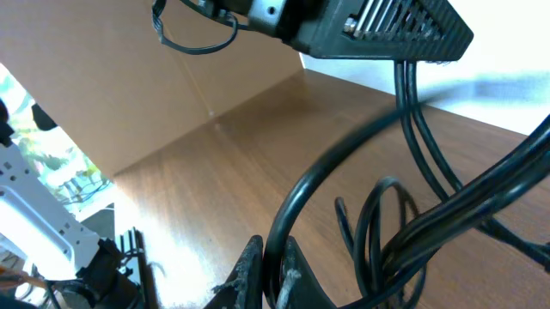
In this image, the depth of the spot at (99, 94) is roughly 829 millimeters.
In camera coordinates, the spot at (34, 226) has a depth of 322 millimeters.
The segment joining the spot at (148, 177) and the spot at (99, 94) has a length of 285 millimeters.
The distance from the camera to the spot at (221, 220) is 607 millimeters.
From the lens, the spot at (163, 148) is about 970 millimeters away.
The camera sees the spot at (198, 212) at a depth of 652 millimeters.
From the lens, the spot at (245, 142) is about 829 millimeters away.
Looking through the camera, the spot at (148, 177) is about 852 millimeters away.
